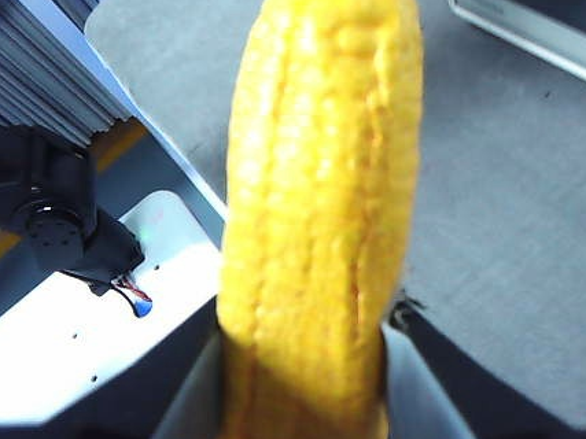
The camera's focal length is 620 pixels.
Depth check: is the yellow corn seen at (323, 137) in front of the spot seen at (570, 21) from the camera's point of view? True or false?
true

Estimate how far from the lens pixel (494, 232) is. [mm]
Judging by eye, pixel (494, 232) is 457 millimeters from the camera.

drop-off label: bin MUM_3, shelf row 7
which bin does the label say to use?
the label says to use bin MUM_3.

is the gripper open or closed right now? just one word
closed

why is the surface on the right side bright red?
it's not red, the surface on the right is grey.

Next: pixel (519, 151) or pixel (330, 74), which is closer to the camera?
The nearer to the camera, of pixel (519, 151) and pixel (330, 74), is pixel (330, 74).

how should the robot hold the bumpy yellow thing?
firmly but gently, without squashing it

